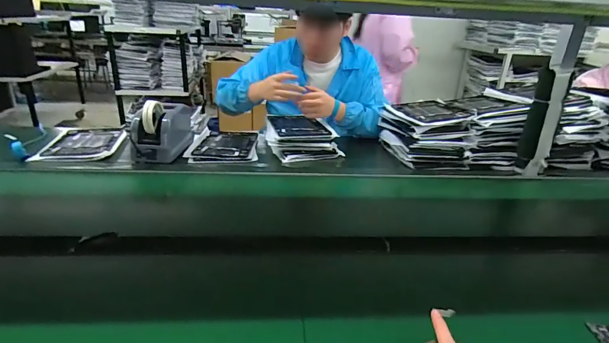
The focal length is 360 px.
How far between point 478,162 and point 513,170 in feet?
0.323

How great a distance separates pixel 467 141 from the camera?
1091 mm

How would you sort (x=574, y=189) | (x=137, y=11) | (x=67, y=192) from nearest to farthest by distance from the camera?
(x=67, y=192), (x=574, y=189), (x=137, y=11)

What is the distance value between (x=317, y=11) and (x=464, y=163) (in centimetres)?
63.4

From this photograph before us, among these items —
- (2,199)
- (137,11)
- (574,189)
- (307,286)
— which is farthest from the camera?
(137,11)

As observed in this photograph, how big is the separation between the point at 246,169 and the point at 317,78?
447mm

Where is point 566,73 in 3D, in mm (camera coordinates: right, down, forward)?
(672, -252, 927)

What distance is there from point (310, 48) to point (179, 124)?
0.485m

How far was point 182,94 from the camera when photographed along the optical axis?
2.588 metres

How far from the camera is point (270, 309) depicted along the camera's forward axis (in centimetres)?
89.1

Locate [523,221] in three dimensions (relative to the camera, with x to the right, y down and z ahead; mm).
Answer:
(667, 151, 1097)

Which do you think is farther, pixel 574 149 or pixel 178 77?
pixel 178 77

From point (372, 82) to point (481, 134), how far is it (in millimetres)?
426

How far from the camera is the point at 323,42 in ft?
3.819

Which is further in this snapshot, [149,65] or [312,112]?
[149,65]

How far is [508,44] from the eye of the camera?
2.280 m

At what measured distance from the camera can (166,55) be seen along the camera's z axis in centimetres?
253.3

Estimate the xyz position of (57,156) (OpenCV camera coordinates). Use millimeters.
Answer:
(-672, -42, 984)

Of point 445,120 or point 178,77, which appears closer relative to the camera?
point 445,120

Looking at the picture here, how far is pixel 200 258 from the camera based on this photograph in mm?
822

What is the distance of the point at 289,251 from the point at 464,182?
0.582 meters

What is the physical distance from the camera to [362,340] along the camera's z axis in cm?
49.8

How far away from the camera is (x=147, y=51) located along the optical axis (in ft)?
8.184
